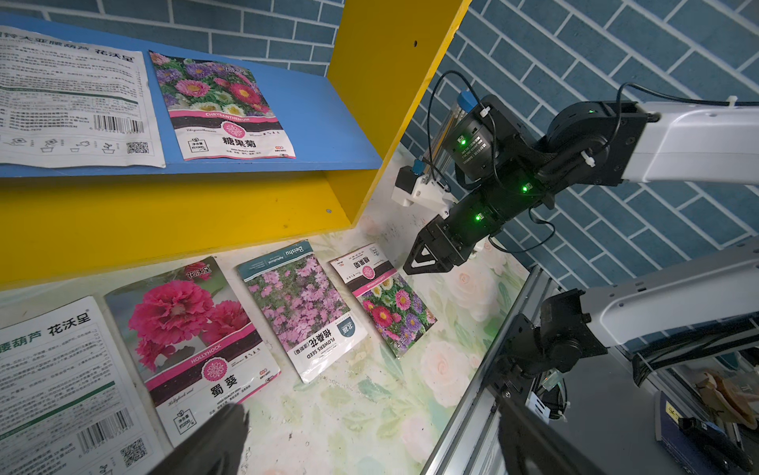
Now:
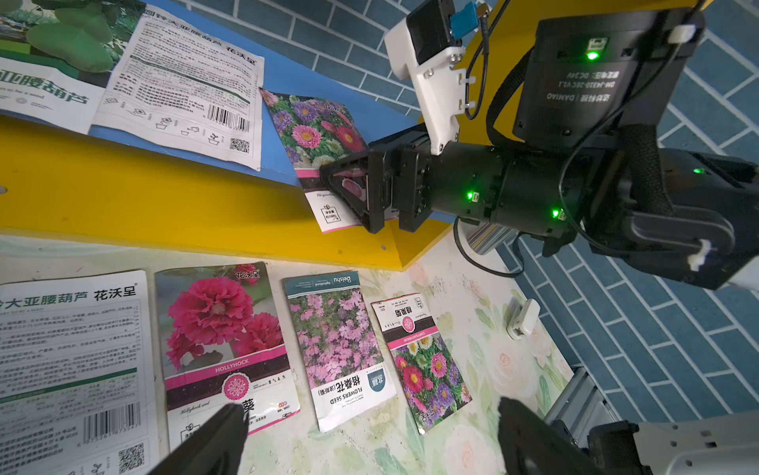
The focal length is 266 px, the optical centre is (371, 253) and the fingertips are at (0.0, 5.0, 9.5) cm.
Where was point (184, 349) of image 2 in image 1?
[155, 353]
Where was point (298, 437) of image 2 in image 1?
[285, 393]
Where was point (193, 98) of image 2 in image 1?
[73, 113]
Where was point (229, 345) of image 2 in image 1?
[198, 337]
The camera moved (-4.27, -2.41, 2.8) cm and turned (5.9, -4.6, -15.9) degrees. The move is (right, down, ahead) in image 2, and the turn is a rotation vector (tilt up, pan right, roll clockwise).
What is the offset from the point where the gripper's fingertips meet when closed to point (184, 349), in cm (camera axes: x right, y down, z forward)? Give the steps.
Match in image 1: (155, 353)
Lens distortion: small
Without the rotation = (155, 353) rotated by (-5.9, 4.6, 15.9) degrees = (160, 318)
Parallax in y = 318 − 349 = -31 px
Pixels from centre = 318 − 253 = 65 px
Depth = (focal length × move down − pixels from centre × move ahead) ÷ parallax = (266 × (-2.41) − 65 × 2.8) ÷ (-31) = (-641.06 − 182) ÷ (-31) = -823.06 ÷ (-31) = 26.6 cm
Right of the camera ≈ -18.7 cm
Down from the camera ≈ 8.8 cm
From the fingertips = (right, down, depth) − fingertips = (-18.7, 8.8, 26.6) − (0.0, 5.0, 9.5) = (-18.7, 3.8, 17.1) cm
Between the fingers? no
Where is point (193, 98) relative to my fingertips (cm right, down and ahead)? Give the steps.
Match in image 1: (73, 113)
Lens distortion: small, but non-square pixels can throw off triangulation
Depth ≈ 22.9 cm
Right of the camera ≈ -15.3 cm
Down from the camera ≈ -12.6 cm
From the fingertips = (right, down, depth) − fingertips = (-15.3, -12.6, 22.9) − (0.0, 5.0, 9.5) = (-15.3, -17.6, 13.4) cm
Between the fingers? no
